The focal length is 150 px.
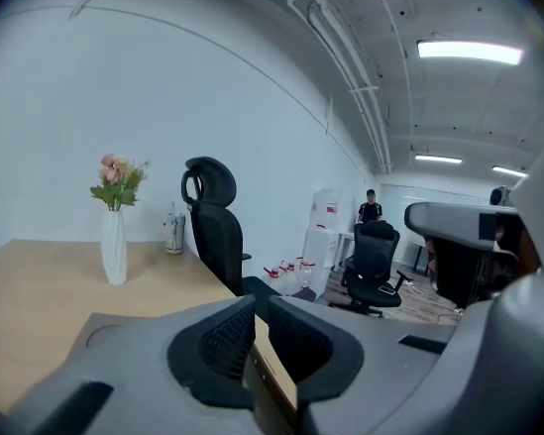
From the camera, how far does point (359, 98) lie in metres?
1.678

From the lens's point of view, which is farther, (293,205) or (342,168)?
(342,168)

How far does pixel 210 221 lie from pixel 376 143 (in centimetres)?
370.2

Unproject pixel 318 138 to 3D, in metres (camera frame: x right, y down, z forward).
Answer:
(0.577, -0.973, 1.690)

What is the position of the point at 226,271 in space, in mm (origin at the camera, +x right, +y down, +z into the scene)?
(-140, 166, 432)

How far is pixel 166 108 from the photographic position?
601 millimetres

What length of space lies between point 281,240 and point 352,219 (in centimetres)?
230.4

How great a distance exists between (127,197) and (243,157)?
0.832m

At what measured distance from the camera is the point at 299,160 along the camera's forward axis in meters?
1.468

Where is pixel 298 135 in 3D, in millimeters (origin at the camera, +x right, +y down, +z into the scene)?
(278, -838, 1413)

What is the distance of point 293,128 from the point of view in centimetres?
134.8

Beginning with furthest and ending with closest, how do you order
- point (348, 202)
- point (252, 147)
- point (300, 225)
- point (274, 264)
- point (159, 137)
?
1. point (348, 202)
2. point (300, 225)
3. point (274, 264)
4. point (252, 147)
5. point (159, 137)

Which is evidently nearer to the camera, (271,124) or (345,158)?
(271,124)

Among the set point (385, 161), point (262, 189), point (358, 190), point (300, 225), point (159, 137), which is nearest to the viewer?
point (159, 137)

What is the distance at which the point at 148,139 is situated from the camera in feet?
1.890

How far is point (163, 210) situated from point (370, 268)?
72.68 inches

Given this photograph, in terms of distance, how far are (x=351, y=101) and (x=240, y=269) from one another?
3.532 meters

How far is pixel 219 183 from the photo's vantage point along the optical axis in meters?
0.474

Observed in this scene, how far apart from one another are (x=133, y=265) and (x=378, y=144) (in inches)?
160.23

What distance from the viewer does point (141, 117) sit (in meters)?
0.520

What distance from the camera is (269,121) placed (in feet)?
3.674

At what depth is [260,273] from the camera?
4.133 ft

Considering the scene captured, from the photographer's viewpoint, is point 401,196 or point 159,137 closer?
point 159,137
